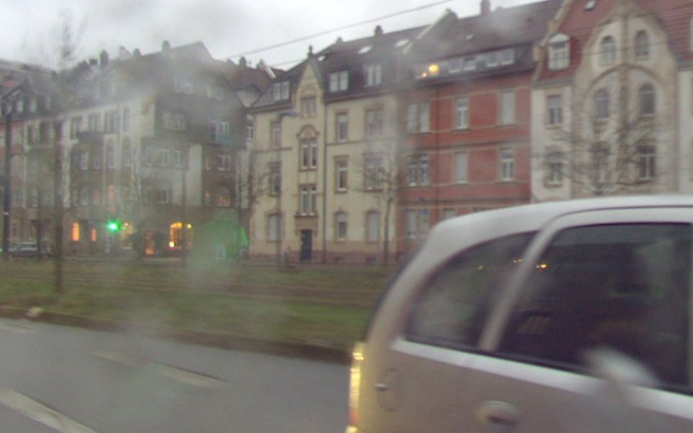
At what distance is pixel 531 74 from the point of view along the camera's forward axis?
45.7m

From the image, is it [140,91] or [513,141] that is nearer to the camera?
[513,141]

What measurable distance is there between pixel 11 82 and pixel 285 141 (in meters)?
46.0

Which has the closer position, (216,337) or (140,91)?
(216,337)

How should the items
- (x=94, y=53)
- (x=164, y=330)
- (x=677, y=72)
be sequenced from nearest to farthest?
1. (x=164, y=330)
2. (x=94, y=53)
3. (x=677, y=72)

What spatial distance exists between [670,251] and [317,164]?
57.3 m

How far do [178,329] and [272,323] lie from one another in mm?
1432

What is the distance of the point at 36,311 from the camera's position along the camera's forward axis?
14.3m

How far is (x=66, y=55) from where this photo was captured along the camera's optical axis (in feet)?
56.2

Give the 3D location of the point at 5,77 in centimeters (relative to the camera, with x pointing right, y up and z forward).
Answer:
(-654, 266, 1660)

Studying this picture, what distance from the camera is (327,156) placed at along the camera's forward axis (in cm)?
5881

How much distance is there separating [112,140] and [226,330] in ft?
245

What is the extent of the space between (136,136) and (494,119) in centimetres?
4236

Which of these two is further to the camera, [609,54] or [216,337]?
[609,54]

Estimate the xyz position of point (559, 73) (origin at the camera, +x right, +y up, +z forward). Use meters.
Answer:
(12.39, 8.17, 44.03)

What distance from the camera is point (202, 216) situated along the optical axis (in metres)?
80.8

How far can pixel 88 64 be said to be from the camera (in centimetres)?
1738

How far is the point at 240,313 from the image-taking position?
1148 cm

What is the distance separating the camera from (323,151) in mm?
58954

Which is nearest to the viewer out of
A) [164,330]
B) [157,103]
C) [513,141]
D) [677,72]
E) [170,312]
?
[164,330]

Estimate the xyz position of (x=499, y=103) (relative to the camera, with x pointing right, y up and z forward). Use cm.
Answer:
(952, 688, 4752)

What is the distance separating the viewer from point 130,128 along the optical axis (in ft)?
260

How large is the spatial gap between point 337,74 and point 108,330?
48.1 m
